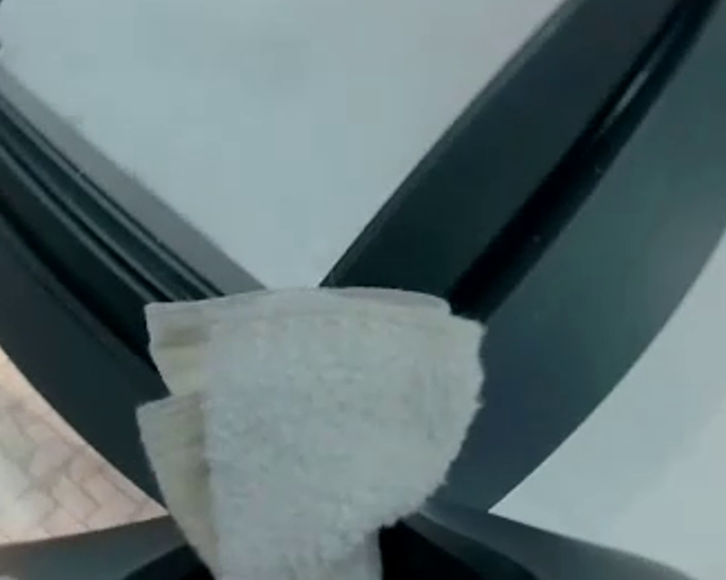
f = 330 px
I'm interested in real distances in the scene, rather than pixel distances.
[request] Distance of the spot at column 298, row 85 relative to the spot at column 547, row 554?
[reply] 7.6in
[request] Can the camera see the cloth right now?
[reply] yes
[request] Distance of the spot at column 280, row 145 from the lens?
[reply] 6.0in
